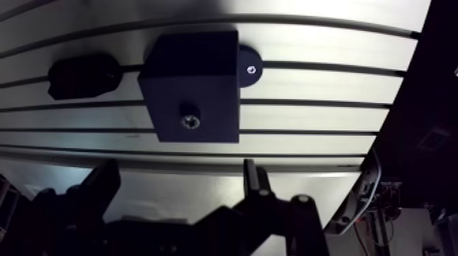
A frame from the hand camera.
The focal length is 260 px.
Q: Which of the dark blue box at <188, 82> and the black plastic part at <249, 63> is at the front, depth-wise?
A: dark blue box
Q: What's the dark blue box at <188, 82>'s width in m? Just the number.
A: 0.074
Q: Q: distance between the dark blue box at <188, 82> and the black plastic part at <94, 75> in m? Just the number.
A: 0.136
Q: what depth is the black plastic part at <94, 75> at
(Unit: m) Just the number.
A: 0.253
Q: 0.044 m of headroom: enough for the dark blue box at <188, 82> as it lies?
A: no
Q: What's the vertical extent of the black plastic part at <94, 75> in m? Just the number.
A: 0.028
